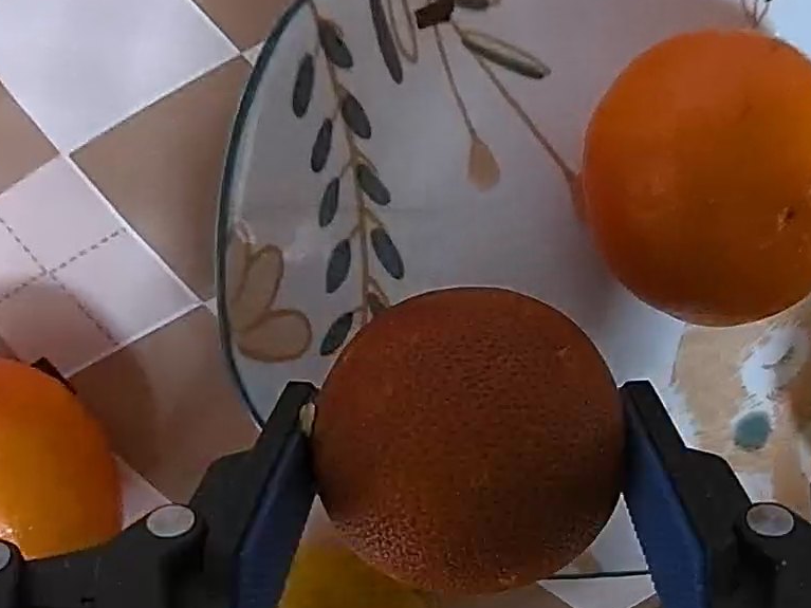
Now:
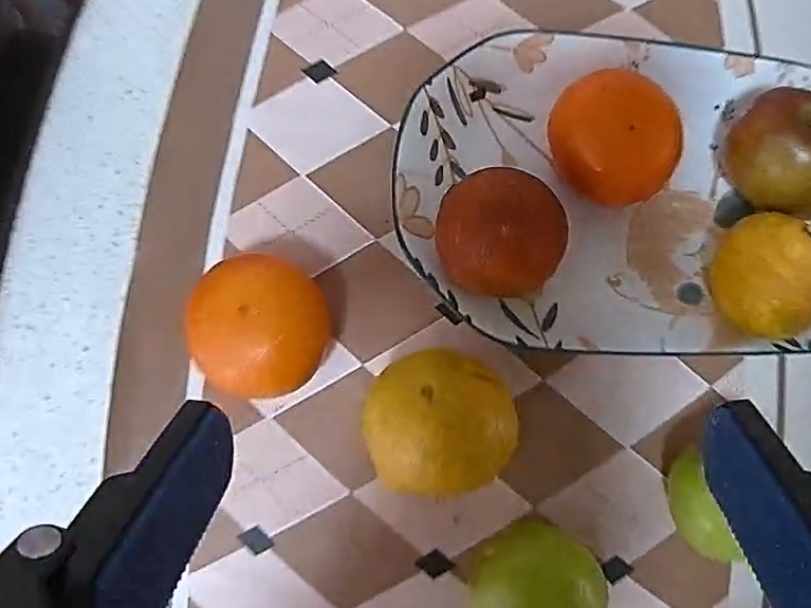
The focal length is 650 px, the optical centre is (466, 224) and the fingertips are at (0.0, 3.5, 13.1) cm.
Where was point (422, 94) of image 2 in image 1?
[307, 14]
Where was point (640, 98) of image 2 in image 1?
[807, 134]
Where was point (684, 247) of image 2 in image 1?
[763, 354]
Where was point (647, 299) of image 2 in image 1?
[686, 435]
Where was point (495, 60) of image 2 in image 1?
out of view
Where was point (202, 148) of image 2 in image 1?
out of view
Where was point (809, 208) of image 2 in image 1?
out of view
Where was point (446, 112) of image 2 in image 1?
[358, 54]
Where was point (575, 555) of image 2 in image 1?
out of view
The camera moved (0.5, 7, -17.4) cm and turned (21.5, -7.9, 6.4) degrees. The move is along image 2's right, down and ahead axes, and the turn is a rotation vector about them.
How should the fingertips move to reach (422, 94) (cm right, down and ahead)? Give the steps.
In image 1: (307, 14)
Lens distortion: small
Corrected for the turn = (307, 14) rotated by (-21.5, 7.9, -6.4) degrees = (397, 279)
Shift in y = 279 - 94 = 185 px
Pixels from centre = 279 - 224 = 55 px
Depth = (focal length * move down - pixels from centre * move ahead) / shift = (650 * 7 - 55 * (-17.4)) / 185 = (4550 - (-957)) / 185 = 5507 / 185 = 29.8 cm
Right of the camera = (x - centre x) * depth / focal length = (422 - 466) * 29.8 / 650 = -2.0 cm
Down from the camera = (y - centre y) * depth / focal length = (94 - 224) * 29.8 / 650 = -6.0 cm
From the fingertips = (right, down, depth) - fingertips = (-2.0, -6.0, 29.8) - (0.0, 3.5, 13.1) = (-2.0, -9.5, 16.7) cm
If I closed now, would that point be between the fingertips? no
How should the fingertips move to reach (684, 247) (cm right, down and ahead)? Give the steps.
In image 1: (763, 354)
Lens distortion: noticeable, but triangulation still works here
Corrected for the turn = (763, 354) rotated by (-21.5, 7.9, -6.4) degrees = (974, 617)
Shift in y = 617 - 247 = 370 px
Pixels from centre = 617 - 224 = 393 px
Depth = (focal length * move down - pixels from centre * move ahead) / shift = (650 * 7 - 393 * (-17.4)) / 370 = (4550 - (-6838.2)) / 370 = 11388.2 / 370 = 30.8 cm
Right of the camera ≈ 10.8 cm
Down from the camera ≈ 1.2 cm
From the fingertips = (right, down, depth) - fingertips = (10.8, 1.2, 30.8) - (0.0, 3.5, 13.1) = (10.8, -2.3, 17.7) cm
If I closed now, would that point be between the fingertips? no
